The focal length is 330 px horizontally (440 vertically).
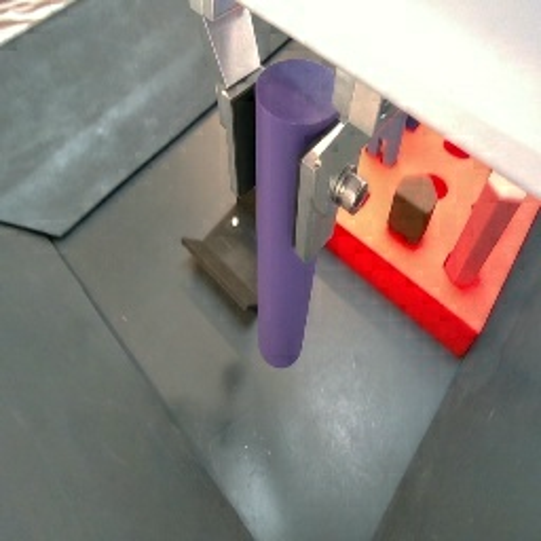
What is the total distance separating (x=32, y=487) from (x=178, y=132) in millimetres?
446

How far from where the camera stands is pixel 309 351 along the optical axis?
0.389 meters

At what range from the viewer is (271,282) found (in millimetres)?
169

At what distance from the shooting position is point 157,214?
0.505 metres

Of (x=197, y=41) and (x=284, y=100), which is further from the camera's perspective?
(x=197, y=41)

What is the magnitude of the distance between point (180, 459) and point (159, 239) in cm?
24.5

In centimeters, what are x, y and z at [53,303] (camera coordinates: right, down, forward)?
(-25.6, 3.0, 39.7)

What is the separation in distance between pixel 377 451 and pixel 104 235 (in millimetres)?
429

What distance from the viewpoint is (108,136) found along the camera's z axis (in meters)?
0.527

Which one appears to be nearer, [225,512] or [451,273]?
[225,512]

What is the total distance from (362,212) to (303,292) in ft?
0.855

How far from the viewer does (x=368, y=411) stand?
355 mm

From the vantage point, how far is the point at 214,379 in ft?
1.262

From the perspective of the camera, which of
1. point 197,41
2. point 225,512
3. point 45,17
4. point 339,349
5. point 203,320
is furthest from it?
point 197,41

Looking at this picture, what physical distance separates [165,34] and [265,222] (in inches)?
21.37

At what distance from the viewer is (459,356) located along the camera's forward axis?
36.9 centimetres

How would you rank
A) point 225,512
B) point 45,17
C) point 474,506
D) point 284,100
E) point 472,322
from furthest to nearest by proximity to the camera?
point 45,17 > point 472,322 > point 225,512 > point 474,506 > point 284,100

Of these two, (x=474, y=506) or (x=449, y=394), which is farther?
(x=449, y=394)

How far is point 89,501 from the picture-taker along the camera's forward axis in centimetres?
26.2

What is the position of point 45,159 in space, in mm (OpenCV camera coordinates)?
(-328, -125, 489)

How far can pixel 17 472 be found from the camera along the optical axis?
0.254 metres

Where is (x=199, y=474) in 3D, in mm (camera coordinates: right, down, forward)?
(-64, 151, 323)

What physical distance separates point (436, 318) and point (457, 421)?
0.085 meters
